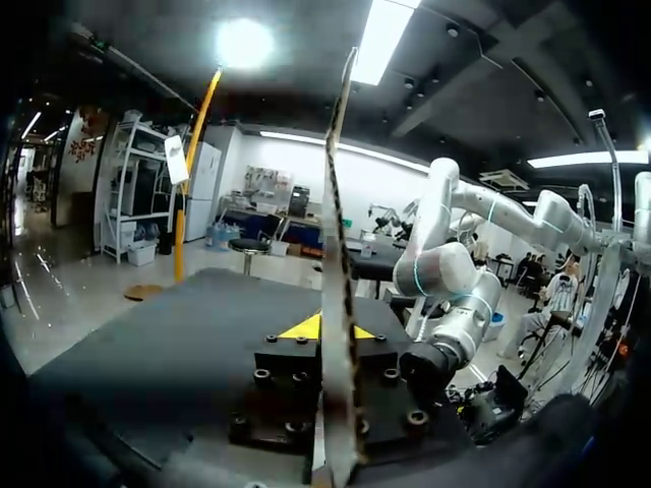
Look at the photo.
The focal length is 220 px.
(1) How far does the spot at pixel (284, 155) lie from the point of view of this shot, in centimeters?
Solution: The depth is 472.1 centimeters.
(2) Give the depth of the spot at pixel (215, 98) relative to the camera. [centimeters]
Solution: I'd estimate 357.2 centimeters.
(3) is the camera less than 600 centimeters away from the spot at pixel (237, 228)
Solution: yep
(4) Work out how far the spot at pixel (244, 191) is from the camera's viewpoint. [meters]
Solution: Somewhere near 4.696 meters.
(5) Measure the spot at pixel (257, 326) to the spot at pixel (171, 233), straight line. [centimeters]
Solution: Around 330.2 centimeters, point to point.
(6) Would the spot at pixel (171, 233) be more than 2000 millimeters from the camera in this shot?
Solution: yep
